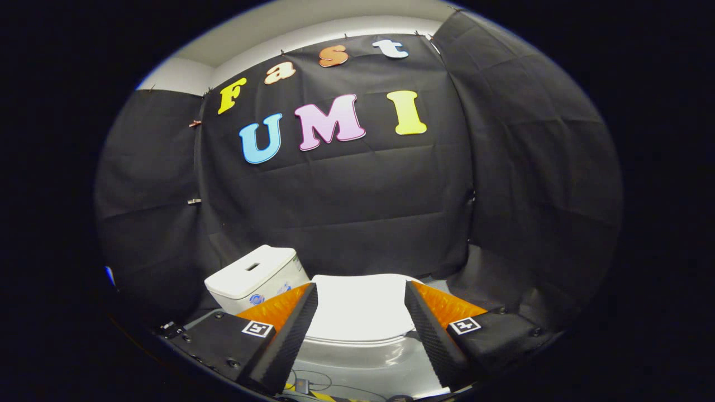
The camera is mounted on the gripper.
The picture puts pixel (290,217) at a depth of 1.00m.
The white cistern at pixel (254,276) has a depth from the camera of 0.44m.
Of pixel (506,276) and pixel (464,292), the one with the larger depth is pixel (464,292).
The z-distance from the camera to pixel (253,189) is 0.98m.
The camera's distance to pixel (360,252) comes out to 1.02m.
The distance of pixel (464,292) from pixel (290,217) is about 1.25m.
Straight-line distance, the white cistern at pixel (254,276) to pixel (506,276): 1.11m.
